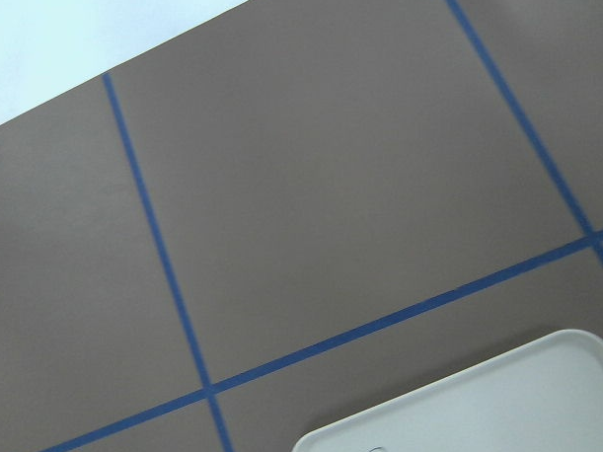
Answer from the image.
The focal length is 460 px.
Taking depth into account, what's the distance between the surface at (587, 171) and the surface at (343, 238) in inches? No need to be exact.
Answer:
The surface at (587, 171) and the surface at (343, 238) are 9 inches apart.
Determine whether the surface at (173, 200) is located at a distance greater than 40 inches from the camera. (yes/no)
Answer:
No
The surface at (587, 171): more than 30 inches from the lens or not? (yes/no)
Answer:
No
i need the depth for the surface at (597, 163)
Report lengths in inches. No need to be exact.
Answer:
Measured from the camera, the surface at (597, 163) is 17 inches away.
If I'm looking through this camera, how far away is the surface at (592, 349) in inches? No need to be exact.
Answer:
In camera coordinates, the surface at (592, 349) has a depth of 16 inches.
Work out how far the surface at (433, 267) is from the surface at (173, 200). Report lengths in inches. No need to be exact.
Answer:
The surface at (173, 200) lies at a distance from the surface at (433, 267) of about 11 inches.
